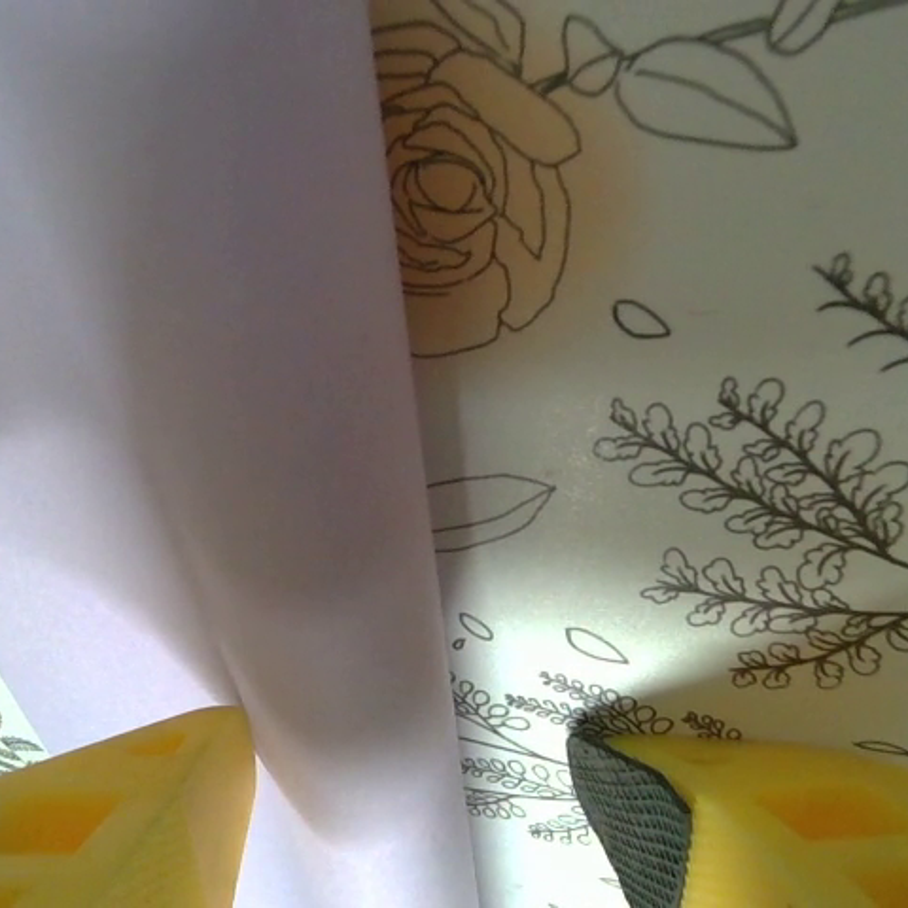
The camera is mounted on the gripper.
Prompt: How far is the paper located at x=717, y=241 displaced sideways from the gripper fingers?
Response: Around 0.019 m right.

